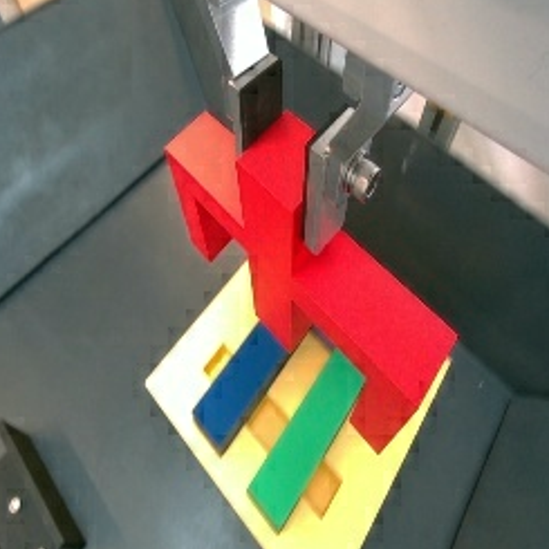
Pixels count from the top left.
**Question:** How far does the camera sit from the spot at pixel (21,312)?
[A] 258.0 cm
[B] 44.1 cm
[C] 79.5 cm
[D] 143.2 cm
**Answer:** [B] 44.1 cm

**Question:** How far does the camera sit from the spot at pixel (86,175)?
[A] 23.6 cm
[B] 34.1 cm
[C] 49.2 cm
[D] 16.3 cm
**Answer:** [C] 49.2 cm

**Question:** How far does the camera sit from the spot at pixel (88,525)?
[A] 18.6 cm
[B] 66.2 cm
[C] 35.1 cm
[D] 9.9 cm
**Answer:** [C] 35.1 cm

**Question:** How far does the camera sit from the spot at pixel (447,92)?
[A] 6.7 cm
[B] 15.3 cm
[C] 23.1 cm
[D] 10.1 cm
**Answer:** [A] 6.7 cm

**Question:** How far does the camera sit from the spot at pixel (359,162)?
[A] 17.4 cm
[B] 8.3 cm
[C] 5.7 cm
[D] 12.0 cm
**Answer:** [D] 12.0 cm

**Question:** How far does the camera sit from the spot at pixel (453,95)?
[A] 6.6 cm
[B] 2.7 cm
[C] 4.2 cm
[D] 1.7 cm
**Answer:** [A] 6.6 cm

